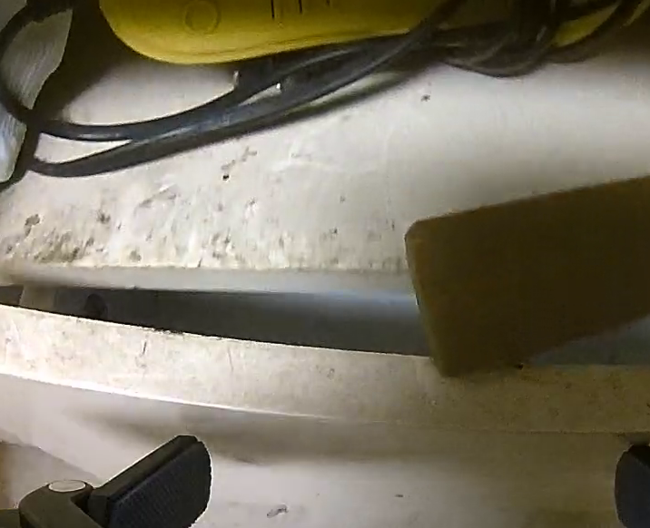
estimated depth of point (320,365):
13.1 cm
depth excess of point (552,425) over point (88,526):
3.9 cm
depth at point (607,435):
12.6 cm
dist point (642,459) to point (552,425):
2.0 cm
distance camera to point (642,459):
11.6 cm
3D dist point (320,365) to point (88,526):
5.8 cm
